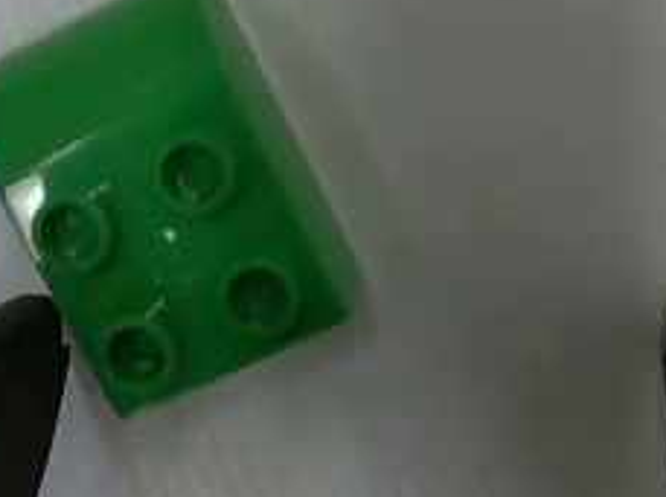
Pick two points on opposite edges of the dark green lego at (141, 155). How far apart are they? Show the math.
True span ~ 4.6 cm
Opposite edges: (76, 25), (247, 366)
Apparent span = sqrt((247 - 76)**2 + (366 - 25)**2) = 381 px
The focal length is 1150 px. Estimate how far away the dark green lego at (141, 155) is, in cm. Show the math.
Distance = focal length * true span / apparent span = 1150 * 4.6 / 381 = 13.9 cm
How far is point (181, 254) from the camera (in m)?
0.130
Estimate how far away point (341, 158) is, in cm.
14.8
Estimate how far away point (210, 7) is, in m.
0.138
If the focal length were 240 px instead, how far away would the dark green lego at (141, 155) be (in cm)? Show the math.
Distance = focal length * true span / apparent span = 240 * 4.6 / 381 = 2.9 cm
